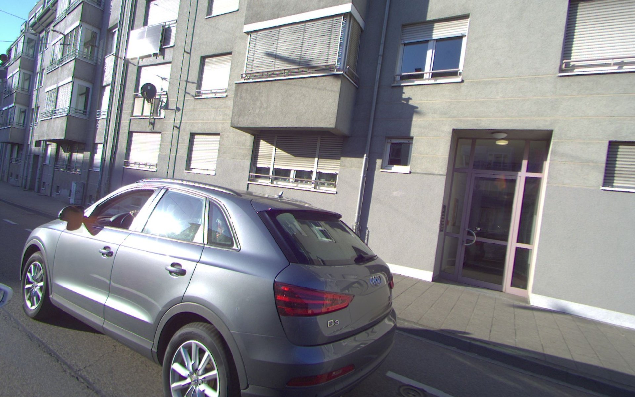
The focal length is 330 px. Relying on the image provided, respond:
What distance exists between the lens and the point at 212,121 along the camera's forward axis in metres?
11.2

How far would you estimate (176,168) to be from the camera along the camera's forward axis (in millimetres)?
12088

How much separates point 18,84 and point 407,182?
107 feet

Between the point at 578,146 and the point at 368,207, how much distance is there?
4308mm

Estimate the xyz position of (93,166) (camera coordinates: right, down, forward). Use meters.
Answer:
(-11.12, -1.92, 16.09)

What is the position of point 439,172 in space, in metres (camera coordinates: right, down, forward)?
(2.73, -0.75, 7.36)

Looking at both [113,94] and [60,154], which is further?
[60,154]

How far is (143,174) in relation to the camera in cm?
1312

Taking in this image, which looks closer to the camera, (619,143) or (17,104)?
(619,143)

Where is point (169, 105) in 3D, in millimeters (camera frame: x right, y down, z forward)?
(-5747, -3775, 12535)

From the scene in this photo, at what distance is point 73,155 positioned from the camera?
60.0 ft

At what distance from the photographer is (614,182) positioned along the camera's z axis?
596 cm

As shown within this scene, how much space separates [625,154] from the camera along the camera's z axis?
19.3 ft

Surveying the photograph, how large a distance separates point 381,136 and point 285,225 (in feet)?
21.6

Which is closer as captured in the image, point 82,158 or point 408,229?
point 408,229

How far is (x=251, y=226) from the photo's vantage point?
2.09 m

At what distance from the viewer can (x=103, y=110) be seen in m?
15.5

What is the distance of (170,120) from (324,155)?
7018 mm

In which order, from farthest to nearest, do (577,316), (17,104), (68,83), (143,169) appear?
(17,104)
(68,83)
(143,169)
(577,316)

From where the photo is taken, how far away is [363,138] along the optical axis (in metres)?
8.35

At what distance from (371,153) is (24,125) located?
103 ft

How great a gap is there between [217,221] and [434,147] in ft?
19.8

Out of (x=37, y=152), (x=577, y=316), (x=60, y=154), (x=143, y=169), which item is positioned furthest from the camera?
(x=37, y=152)
